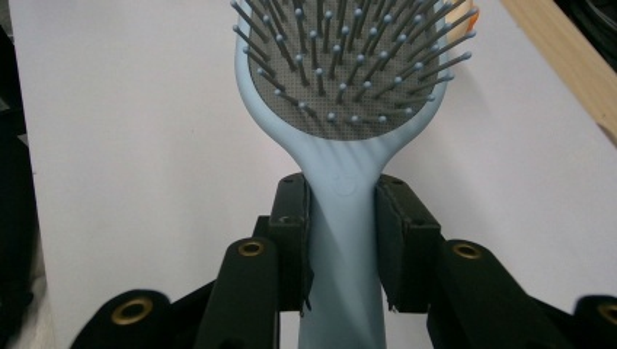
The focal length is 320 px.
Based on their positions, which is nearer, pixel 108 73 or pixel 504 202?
pixel 504 202

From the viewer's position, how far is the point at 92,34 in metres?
0.314

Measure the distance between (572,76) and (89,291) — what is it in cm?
51.8

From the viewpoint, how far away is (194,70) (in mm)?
306

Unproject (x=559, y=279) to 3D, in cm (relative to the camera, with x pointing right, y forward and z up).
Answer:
(20.4, 25.4, -8.6)

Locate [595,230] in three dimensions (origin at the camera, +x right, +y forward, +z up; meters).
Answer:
(0.249, 0.272, -0.049)

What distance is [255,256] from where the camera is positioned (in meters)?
0.064

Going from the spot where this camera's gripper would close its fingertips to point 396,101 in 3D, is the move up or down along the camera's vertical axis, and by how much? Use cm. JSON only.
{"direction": "up", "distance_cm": 2.7}

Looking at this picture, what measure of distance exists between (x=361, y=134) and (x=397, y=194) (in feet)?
0.063

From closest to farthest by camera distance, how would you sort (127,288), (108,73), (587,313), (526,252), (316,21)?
(587,313) < (316,21) < (127,288) < (526,252) < (108,73)

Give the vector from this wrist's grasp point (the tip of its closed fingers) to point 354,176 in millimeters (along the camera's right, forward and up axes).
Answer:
(4, -26, 6)

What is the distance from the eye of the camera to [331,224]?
84 mm

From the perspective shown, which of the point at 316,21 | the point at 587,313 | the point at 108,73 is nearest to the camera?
the point at 587,313

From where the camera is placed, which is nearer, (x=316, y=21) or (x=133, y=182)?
(x=316, y=21)

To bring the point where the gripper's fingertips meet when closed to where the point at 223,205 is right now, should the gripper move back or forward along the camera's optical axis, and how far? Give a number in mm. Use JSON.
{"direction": "forward", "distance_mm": 149}

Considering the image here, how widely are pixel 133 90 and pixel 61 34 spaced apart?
0.338 feet

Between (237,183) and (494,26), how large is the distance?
0.328 metres

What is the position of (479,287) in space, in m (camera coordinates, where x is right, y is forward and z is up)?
(0.030, 0.056, -0.020)

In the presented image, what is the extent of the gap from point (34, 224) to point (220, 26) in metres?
0.249

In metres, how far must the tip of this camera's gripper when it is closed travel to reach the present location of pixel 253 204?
0.161

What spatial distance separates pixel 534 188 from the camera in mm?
283

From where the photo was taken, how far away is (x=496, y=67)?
0.329m

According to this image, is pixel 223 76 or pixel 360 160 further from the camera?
pixel 223 76

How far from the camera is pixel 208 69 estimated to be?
0.307 m

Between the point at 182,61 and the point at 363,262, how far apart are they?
0.296 m

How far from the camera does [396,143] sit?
0.089m

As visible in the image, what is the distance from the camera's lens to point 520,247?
0.859 feet
